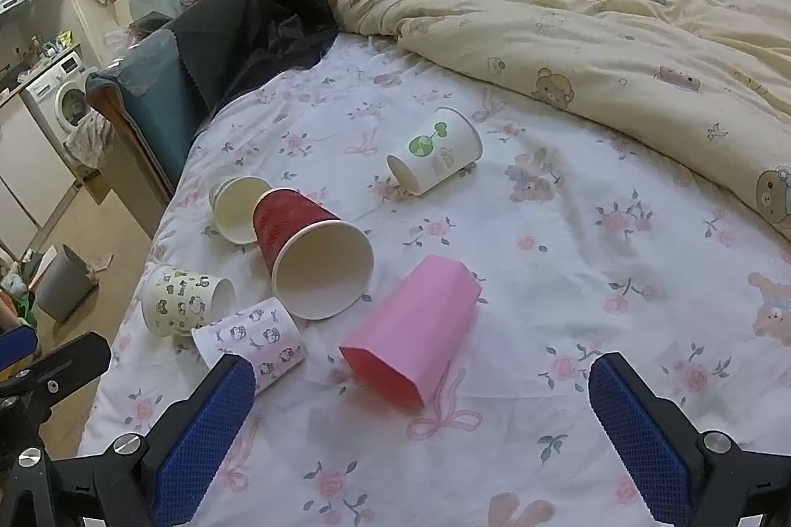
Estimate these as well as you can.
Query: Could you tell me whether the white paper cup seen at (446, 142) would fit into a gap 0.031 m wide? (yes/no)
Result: No
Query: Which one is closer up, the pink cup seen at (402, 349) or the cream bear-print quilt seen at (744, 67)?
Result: The pink cup
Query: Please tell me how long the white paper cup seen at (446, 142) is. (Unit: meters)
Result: 0.095 m
